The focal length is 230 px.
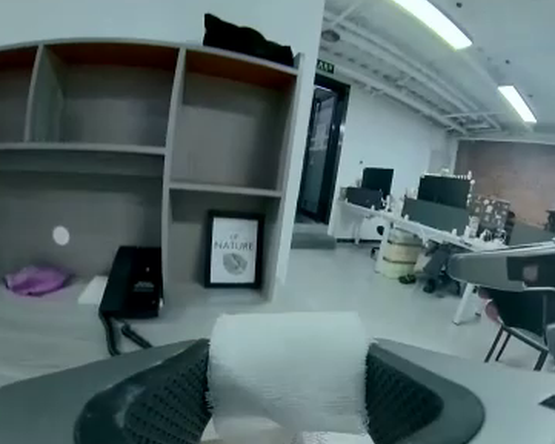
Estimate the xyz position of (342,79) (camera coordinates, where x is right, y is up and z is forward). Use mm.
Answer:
(1005, 2253, 3216)

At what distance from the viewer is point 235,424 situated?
7.2cm

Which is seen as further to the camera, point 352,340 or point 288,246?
point 288,246

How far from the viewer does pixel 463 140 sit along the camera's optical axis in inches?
158.34

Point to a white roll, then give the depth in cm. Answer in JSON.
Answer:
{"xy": [289, 366], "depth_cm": 7.6}

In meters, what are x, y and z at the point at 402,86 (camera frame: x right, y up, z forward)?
(1.964, 2.156, 3.086)

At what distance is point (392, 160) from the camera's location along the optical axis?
12.481 feet

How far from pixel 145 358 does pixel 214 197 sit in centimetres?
56.2

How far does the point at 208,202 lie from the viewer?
598 mm

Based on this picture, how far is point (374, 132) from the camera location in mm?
3563

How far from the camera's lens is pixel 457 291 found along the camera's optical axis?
7.592ft

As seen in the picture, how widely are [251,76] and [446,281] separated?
313.3 cm

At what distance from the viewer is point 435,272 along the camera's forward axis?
2350 millimetres

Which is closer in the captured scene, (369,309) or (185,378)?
(185,378)

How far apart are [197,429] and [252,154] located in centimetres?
59.7

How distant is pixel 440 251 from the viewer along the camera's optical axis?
90.33 inches

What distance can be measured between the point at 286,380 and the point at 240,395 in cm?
1.9

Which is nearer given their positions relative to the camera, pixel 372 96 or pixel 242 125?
pixel 242 125
